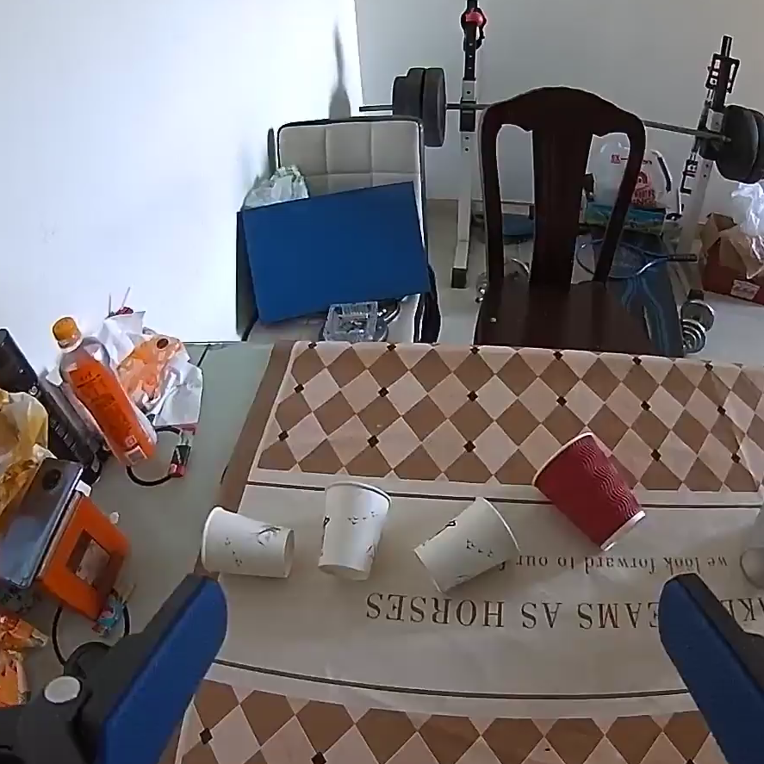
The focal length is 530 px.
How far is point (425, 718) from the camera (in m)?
0.466
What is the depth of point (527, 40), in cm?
183.4
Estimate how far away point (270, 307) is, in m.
1.276
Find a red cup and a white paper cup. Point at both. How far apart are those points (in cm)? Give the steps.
Red cup: at (580, 478), depth ≈ 56.1 cm
White paper cup: at (475, 540), depth ≈ 52.7 cm
Difference in the image plane ≈ 13.1 cm
Depth difference = 56.1 - 52.7 = 3.4 cm
Total distance = √(difference in the image plane² + depth difference²) = √(13.1² + 3.4²) = 13.5 cm
